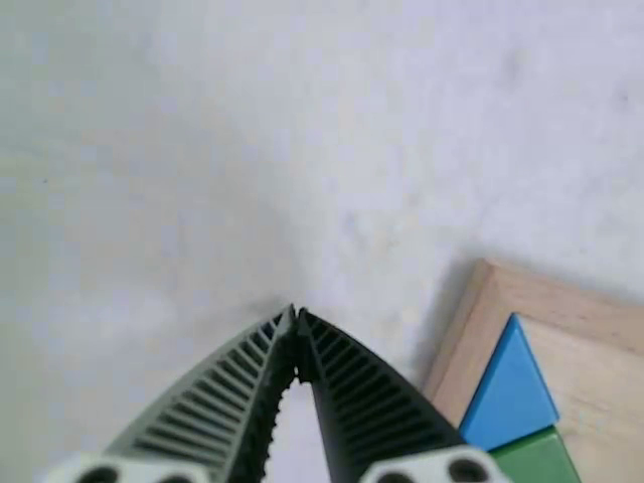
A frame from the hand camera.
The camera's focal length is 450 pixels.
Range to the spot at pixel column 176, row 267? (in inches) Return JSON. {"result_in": 4.7}
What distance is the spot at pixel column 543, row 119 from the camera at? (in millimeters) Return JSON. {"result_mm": 110}
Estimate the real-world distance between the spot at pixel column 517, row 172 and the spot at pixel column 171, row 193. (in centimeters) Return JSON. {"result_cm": 8.7}
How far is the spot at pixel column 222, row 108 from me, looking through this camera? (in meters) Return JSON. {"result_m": 0.110}
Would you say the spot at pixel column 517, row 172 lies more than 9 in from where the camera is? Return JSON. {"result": false}
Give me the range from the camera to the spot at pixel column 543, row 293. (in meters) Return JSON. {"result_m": 0.118}
